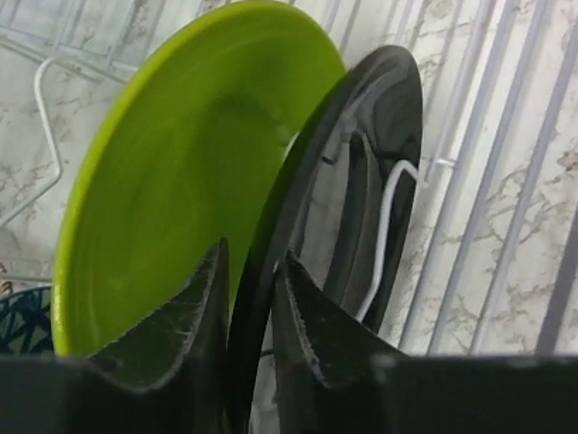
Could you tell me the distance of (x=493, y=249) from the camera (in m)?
0.26

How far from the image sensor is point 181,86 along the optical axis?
5.96 inches

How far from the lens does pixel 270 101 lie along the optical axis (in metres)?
0.19

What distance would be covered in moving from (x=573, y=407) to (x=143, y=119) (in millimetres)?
127

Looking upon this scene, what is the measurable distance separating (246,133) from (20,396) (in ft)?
0.52

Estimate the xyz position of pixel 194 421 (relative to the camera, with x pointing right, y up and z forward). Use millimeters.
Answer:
(-11, -24, 67)

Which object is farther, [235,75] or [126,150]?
[235,75]

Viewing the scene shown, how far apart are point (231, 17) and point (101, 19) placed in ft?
0.46

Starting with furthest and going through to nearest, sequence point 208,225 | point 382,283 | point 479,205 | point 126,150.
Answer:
1. point 479,205
2. point 382,283
3. point 208,225
4. point 126,150

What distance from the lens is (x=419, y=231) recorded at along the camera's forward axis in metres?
0.26

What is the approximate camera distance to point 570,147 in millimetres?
261

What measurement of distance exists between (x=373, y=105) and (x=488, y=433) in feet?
0.59

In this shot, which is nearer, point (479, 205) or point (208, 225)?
point (208, 225)

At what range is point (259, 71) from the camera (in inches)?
6.94

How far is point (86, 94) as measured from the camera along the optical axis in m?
0.26

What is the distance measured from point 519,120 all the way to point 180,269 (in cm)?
17.7

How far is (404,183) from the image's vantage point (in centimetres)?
23.6

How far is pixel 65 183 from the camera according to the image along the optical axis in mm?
265

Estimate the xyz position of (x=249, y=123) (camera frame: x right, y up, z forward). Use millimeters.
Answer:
(-13, 32, 186)

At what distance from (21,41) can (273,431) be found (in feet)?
0.74

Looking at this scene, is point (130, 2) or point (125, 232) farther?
point (130, 2)

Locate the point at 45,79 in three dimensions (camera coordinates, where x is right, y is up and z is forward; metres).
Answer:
(-0.121, 0.068, 0.265)

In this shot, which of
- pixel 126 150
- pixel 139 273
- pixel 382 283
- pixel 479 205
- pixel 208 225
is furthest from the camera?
pixel 479 205
